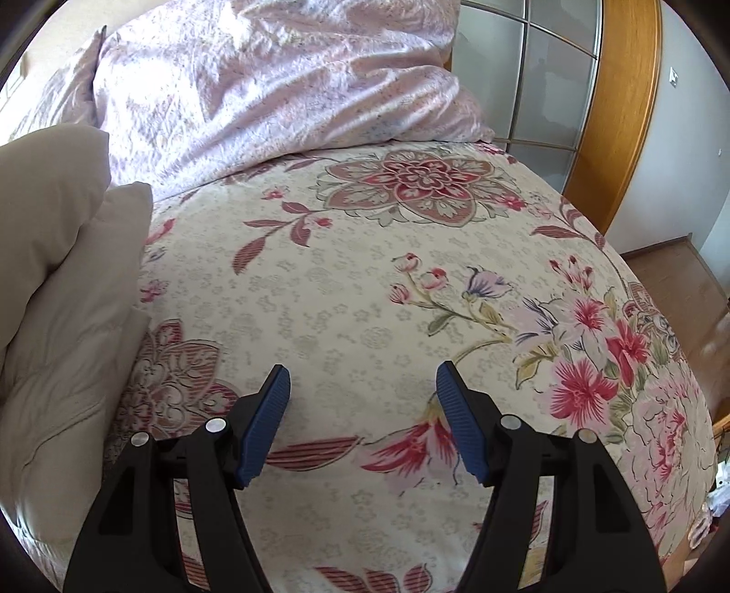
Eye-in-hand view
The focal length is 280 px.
- Does the gap between the lens and the floral bedsheet at (365, 283) exceed 70 millimetres? (yes/no)
- yes
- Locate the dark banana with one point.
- This photo doesn't show any dark banana.
